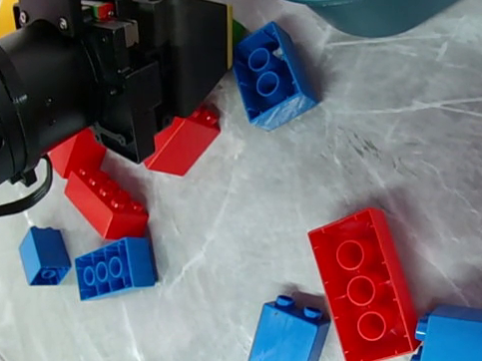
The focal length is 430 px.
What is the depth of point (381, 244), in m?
0.170
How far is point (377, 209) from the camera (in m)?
0.195
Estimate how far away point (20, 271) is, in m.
0.369
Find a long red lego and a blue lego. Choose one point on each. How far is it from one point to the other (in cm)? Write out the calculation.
Long red lego: at (365, 285), depth ≈ 17.7 cm
Blue lego: at (290, 333), depth ≈ 19.4 cm
Offset across the image ≈ 4.1 cm
Depth offset = 19.4 - 17.7 = 1.7 cm
Total distance = √(offset across the image² + depth offset²) = √(4.1² + 1.7²) = 4.4 cm
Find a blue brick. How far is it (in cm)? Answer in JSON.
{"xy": [465, 356], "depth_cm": 13.8}
